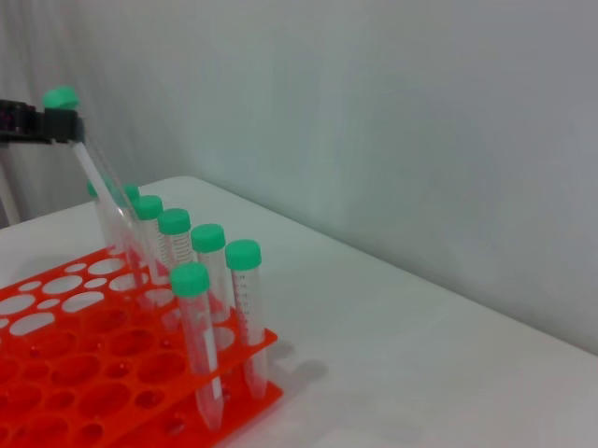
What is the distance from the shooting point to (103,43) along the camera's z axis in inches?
34.01

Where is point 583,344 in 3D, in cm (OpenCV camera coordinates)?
(21.4, 9.2, 44.0)

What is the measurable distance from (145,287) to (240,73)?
0.975ft

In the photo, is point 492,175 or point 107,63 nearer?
point 492,175

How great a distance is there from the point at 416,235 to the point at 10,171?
45.80 inches

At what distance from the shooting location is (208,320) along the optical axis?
32.6 centimetres

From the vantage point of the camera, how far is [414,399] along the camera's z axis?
0.395 m

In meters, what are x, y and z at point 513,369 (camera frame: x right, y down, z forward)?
(0.153, 0.106, 0.419)

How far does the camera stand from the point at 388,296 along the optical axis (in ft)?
1.678

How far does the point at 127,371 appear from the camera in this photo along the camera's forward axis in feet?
1.211

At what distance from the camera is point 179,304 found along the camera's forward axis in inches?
12.55

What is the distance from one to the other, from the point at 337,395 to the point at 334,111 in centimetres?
27.3

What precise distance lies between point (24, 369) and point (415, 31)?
1.215ft

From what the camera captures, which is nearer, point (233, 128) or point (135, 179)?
point (233, 128)

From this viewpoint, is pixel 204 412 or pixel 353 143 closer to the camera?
pixel 204 412

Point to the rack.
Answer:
[243, 397]

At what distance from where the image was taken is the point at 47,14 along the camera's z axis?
98.5 centimetres

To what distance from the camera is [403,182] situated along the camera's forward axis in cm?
51.5
